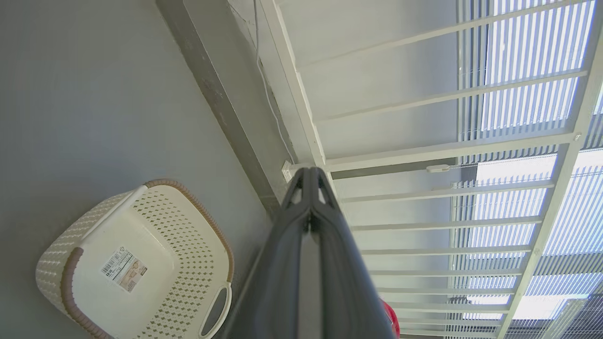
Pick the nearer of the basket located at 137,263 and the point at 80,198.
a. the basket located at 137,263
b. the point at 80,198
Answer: b
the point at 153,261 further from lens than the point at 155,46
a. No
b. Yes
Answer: a
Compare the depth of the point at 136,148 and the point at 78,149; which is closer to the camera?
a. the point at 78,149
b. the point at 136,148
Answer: a
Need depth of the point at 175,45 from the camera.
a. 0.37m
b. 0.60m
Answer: b
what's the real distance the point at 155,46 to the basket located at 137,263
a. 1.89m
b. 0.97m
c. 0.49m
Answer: c
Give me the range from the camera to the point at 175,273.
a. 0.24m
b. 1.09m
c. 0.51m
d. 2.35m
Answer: c
